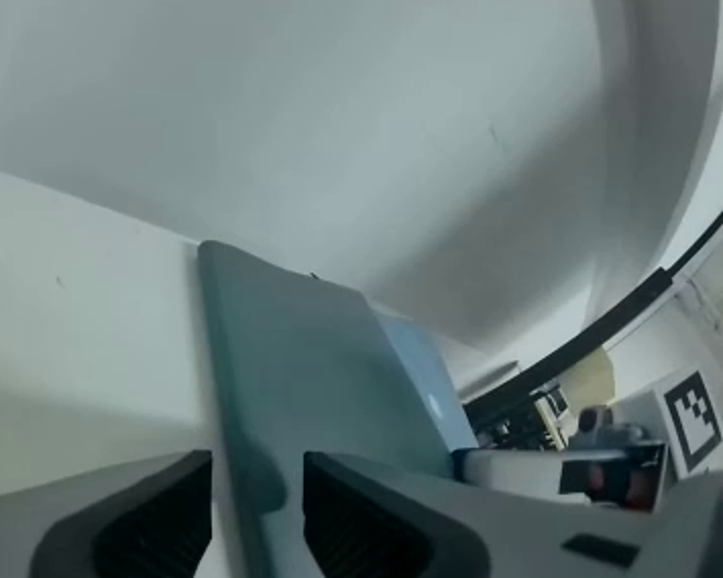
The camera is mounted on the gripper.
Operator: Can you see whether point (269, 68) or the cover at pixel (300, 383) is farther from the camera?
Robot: Point (269, 68)
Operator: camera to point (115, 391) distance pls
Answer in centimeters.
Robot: 7.7cm
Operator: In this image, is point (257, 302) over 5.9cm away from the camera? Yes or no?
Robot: Yes
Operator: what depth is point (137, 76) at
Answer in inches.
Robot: 8.2in
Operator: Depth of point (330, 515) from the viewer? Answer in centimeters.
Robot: 8.5cm
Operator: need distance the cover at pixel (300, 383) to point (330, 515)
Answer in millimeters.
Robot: 63mm
